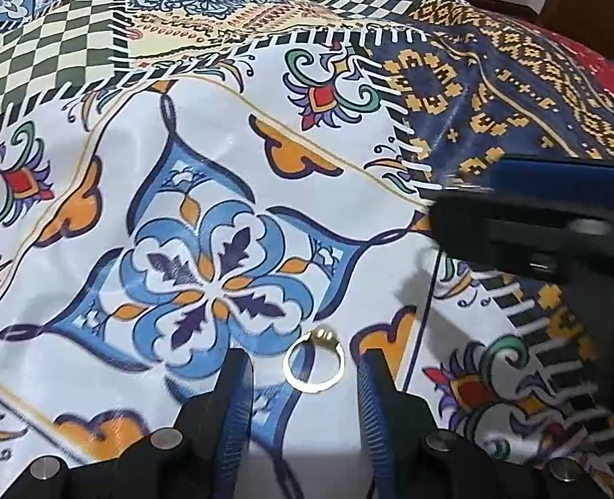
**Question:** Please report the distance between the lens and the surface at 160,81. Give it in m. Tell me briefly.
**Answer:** Roughly 0.159 meters.

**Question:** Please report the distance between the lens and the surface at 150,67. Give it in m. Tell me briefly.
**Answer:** Roughly 0.167 meters.

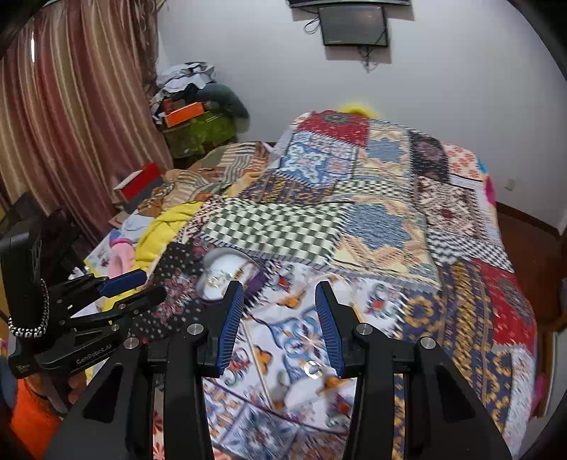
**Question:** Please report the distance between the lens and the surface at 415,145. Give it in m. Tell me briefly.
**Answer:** Roughly 0.559 meters.

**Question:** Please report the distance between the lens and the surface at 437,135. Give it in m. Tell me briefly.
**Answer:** Roughly 1.024 meters.

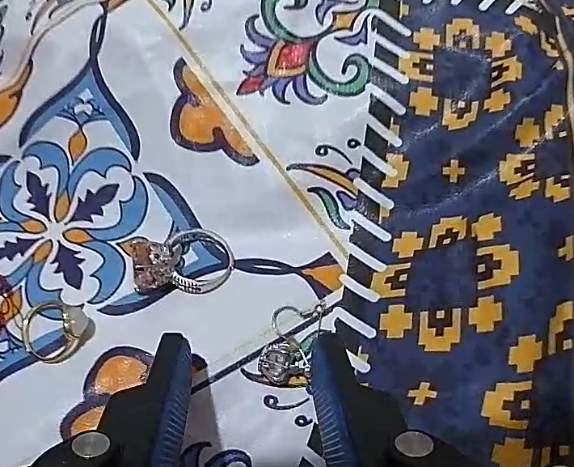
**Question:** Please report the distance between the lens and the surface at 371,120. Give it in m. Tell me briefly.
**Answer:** Roughly 0.151 meters.

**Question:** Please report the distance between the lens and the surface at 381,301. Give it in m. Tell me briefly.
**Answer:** Roughly 0.133 meters.

